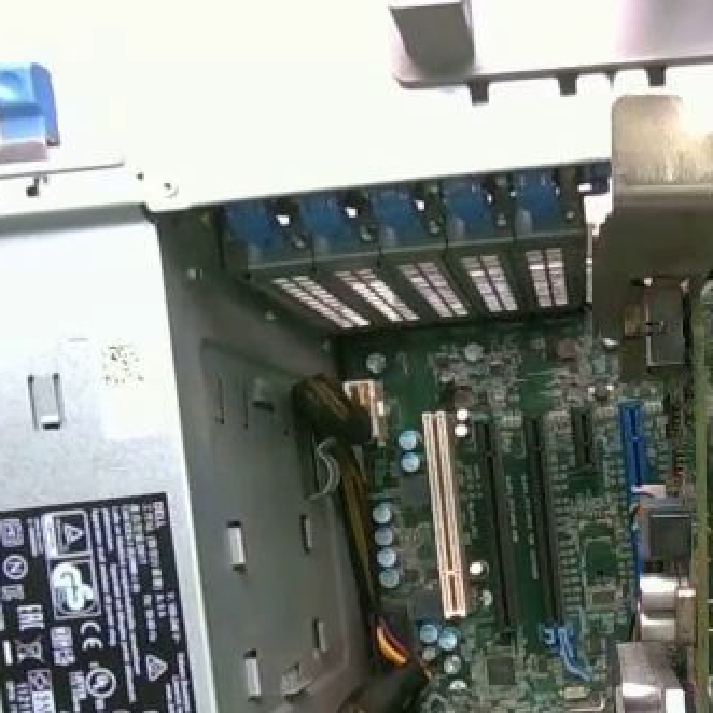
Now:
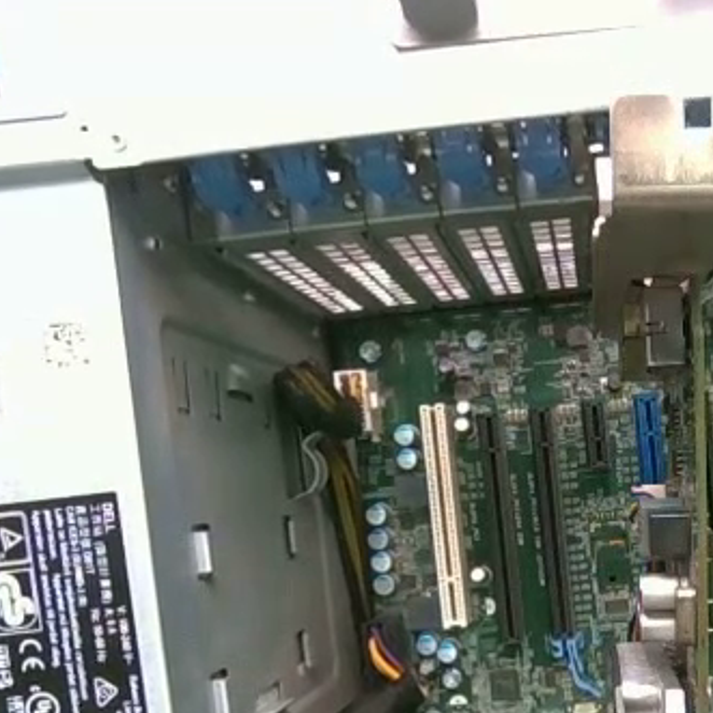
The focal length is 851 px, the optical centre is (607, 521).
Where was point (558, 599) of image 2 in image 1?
[550, 592]
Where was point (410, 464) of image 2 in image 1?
[413, 467]
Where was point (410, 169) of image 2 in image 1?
[419, 206]
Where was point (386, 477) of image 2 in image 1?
[391, 479]
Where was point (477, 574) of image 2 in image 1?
[475, 568]
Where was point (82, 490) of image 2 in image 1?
[136, 491]
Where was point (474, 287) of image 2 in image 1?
[473, 306]
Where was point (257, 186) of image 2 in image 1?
[283, 220]
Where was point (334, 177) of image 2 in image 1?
[352, 213]
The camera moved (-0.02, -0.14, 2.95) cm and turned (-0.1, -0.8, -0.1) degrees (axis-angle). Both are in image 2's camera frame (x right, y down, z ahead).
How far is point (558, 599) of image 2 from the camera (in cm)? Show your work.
Same point in image 1: (550, 592)
Lens distortion: small
Without the rotation = (550, 592) rotated by (0.1, 0.8, 0.1) degrees = (562, 590)
Disparity in y = 590 - 599 = -9 px, too small to triangulate
Estimated depth: about 33.6 cm
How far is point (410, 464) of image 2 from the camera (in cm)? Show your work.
Same point in image 1: (413, 467)
Lens distortion: small
Without the rotation = (413, 467) rotated by (0.1, 0.8, 0.1) degrees = (426, 465)
Disparity in x = 426 - 410 = 16 px
Pixels from centre = 426 - 607 = -181 px
Depth = (focal length * move right - pixels from centre * move ahead) / disparity = (851 * (-0.02) - (-181) * 2.95) / 16 = (-17.02 - (-533.95)) / 16 = 516.93 / 16 = 32.3 cm
